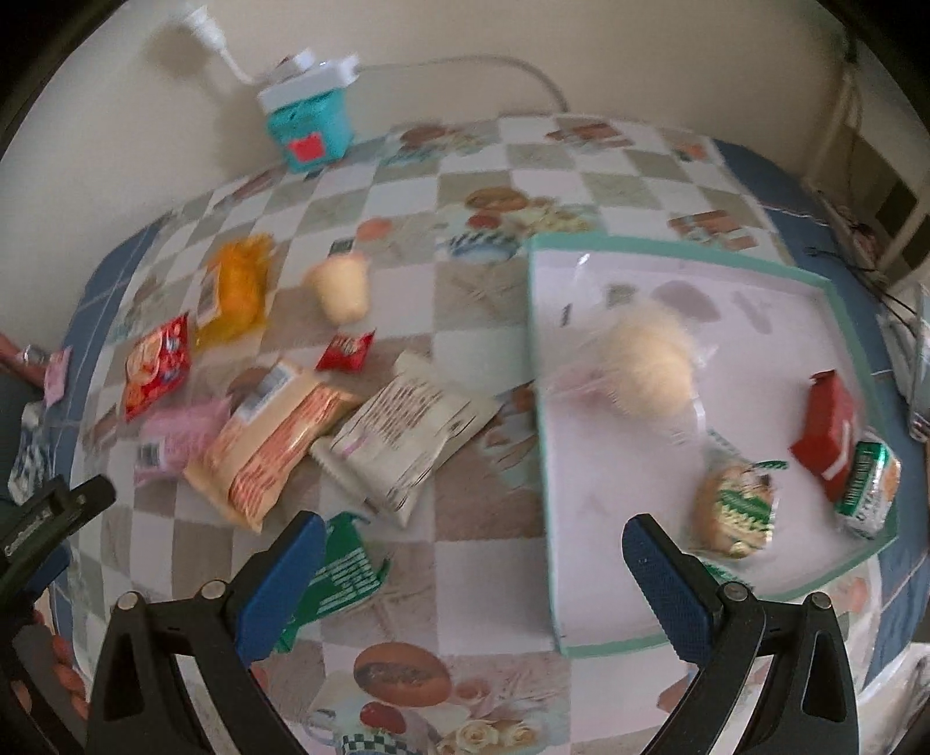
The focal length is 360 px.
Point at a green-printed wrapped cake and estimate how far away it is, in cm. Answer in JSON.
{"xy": [737, 508], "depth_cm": 13.9}
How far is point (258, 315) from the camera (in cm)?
22.7
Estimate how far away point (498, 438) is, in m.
0.189
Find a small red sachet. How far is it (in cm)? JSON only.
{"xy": [345, 351], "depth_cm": 19.8}
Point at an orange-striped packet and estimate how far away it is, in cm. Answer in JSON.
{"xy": [273, 447], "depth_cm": 16.2}
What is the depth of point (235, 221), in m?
0.300
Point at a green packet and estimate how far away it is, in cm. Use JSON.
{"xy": [343, 580], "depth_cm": 14.4}
